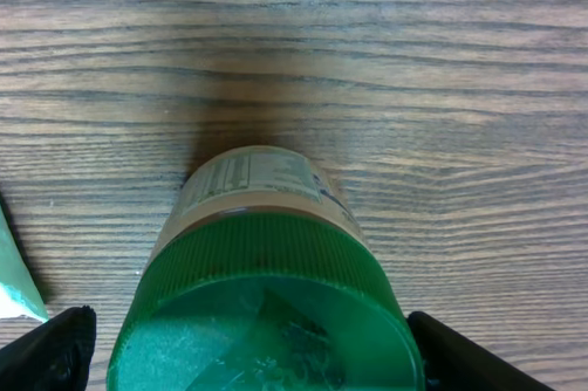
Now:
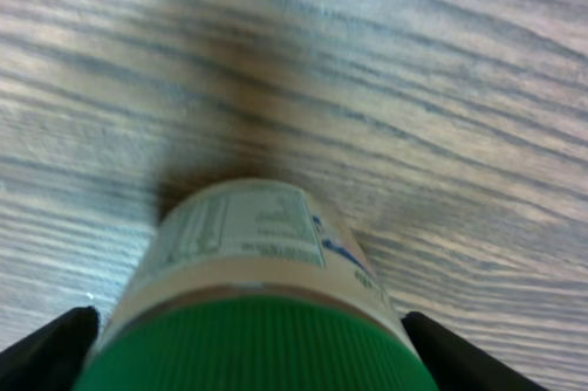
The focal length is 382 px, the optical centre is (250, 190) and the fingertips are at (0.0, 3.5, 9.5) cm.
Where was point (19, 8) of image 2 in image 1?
[27, 67]
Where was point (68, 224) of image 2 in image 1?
[105, 220]
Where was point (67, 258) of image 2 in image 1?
[112, 247]
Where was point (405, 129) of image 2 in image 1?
[340, 77]
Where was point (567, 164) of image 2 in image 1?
[485, 69]
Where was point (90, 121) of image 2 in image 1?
[100, 137]
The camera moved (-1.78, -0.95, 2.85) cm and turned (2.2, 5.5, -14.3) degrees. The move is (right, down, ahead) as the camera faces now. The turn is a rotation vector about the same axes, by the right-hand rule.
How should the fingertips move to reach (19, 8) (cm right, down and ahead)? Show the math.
In image 1: (27, 67)
Lens distortion: small, but the parallax is too slight for a reliable depth
Depth: about 10.0 cm
Right of the camera = (x - centre x) * depth / focal length = (19 - 250) * 10.0 / 382 = -6.0 cm
Down from the camera = (y - centre y) * depth / focal length = (8 - 190) * 10.0 / 382 = -4.8 cm
From the fingertips = (right, down, depth) - fingertips = (-6.0, -4.8, 10.0) - (0.0, 3.5, 9.5) = (-6.0, -8.3, 0.5) cm
Between the fingers? no
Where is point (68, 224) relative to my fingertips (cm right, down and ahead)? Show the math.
In image 1: (105, 220)
Lens distortion: small
Corrected for the turn = (105, 220) rotated by (-2.2, -5.5, 14.3) degrees = (56, 193)
Disparity in y = 193 - 224 = -31 px
Pixels from centre = 193 - 190 = 3 px
Depth = (focal length * move down - pixels from centre * move ahead) / disparity = (382 * (-0.95) - 3 * 2.85) / (-31) = (-362.9 - 8.55) / (-31) = -371.45 / (-31) = 12.0 cm
Right of the camera = (x - centre x) * depth / focal length = (68 - 250) * 12.0 / 382 = -5.7 cm
Down from the camera = (y - centre y) * depth / focal length = (224 - 190) * 12.0 / 382 = 1.1 cm
From the fingertips = (right, down, depth) - fingertips = (-5.7, 1.1, 12.0) - (0.0, 3.5, 9.5) = (-5.7, -2.4, 2.5) cm
Between the fingers? no
